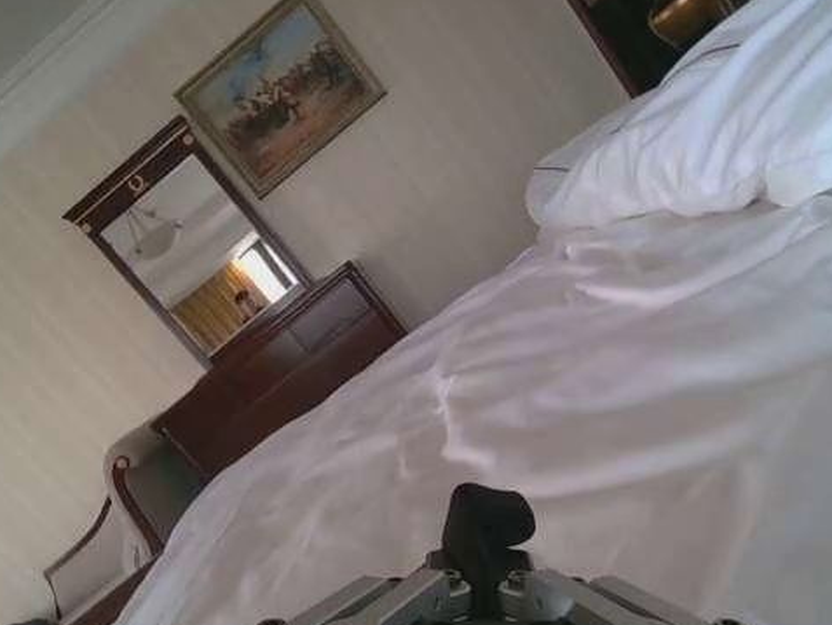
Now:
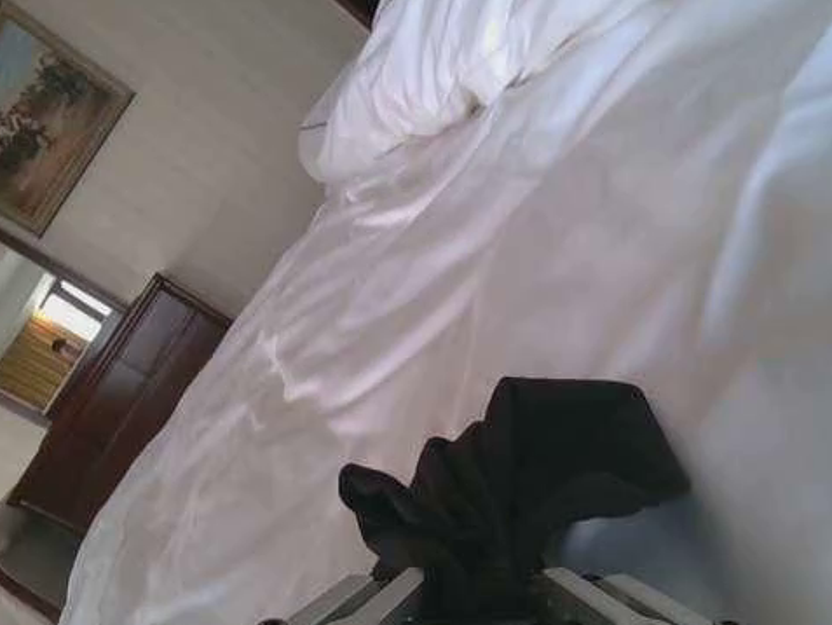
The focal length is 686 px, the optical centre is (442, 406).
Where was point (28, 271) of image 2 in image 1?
[240, 225]
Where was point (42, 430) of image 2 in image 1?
[202, 369]
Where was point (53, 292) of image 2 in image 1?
[254, 248]
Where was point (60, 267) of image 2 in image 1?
[267, 231]
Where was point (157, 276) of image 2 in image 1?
[348, 264]
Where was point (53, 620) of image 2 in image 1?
[152, 552]
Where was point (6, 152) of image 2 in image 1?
[259, 117]
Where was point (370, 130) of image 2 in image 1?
[617, 190]
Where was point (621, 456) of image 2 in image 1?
out of view
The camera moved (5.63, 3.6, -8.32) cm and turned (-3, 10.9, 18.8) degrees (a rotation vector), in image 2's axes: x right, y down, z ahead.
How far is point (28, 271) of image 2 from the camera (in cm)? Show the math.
Same point in image 1: (240, 225)
Lens distortion: small
Corrected for the turn = (240, 225) rotated by (3, -10.9, -18.8) degrees = (25, 274)
Parallax in x = 25 - 28 = -3 px, too small to triangulate
Depth by eye ≈ 308.3 cm
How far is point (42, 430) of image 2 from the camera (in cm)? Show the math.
Same point in image 1: (202, 369)
Lens distortion: small
Corrected for the turn = (202, 369) rotated by (3, -10.9, -18.8) degrees = (40, 438)
Parallax in y = 438 - 430 = 8 px, too small to triangulate
Depth by eye ≈ 325.1 cm
